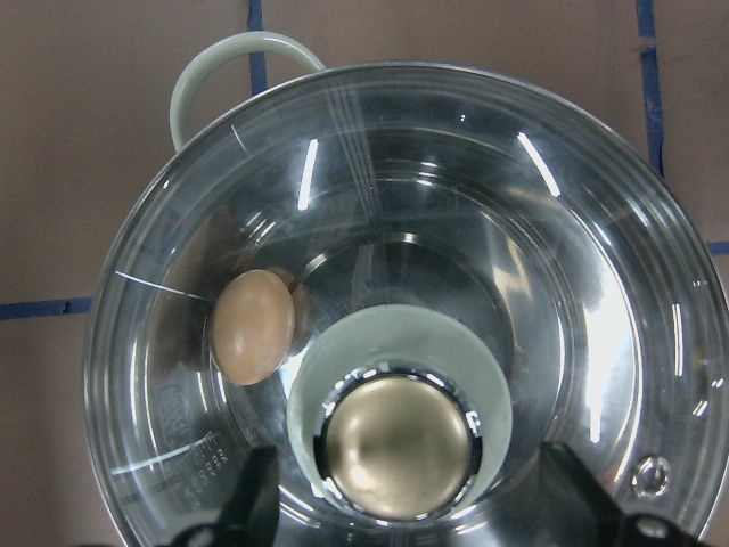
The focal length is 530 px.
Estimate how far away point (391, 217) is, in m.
0.269
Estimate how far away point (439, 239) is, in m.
0.276
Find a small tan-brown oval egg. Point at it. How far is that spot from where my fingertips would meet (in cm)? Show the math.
Where the fingertips would meet: pixel (405, 464), depth ≈ 16.0 cm
Small tan-brown oval egg: pixel (252, 331), depth ≈ 25.8 cm
Ahead = object depth - fingertip depth = 25.8 - 16.0 = 9.8 cm
Right of the fingertips ≈ -6.8 cm
Down from the fingertips ≈ -3.0 cm
Straight-line distance = √(ahead² + right² + down²) = √(9.8² + (-6.8)² + (-3.0)²) = 12.3 cm
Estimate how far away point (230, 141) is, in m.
0.198
